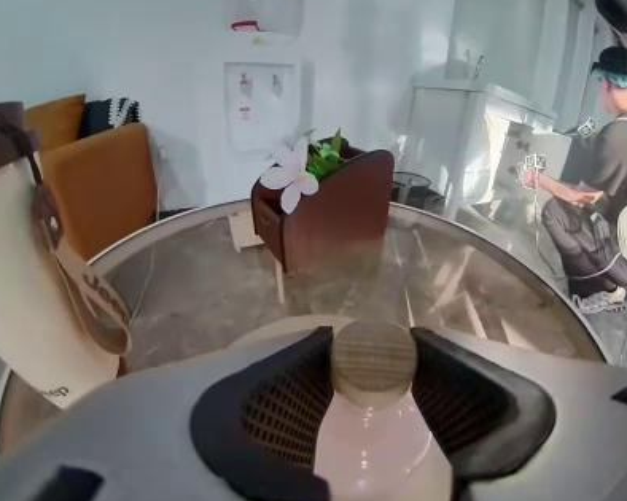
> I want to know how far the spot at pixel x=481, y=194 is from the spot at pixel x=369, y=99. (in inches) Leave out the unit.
32.8
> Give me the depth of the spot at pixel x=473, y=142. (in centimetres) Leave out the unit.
88.3
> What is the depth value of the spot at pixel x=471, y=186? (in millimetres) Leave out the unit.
1038
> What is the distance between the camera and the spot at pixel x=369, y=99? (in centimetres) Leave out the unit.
109.4
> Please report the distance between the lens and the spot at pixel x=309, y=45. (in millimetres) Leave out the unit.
879
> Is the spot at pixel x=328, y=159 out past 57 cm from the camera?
No.
